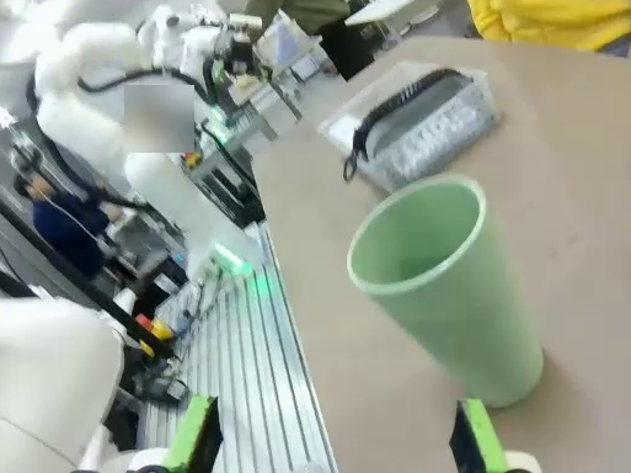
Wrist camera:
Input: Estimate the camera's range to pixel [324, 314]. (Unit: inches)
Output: about 21.3 inches
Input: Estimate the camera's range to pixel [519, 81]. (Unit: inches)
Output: about 22.6 inches
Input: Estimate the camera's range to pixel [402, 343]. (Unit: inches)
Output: about 16.2 inches
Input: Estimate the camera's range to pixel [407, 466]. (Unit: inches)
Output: about 12.1 inches
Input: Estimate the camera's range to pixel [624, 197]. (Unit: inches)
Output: about 12.6 inches
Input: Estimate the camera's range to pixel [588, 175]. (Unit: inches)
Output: about 14.5 inches
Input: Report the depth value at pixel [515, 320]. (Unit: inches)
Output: about 9.2 inches
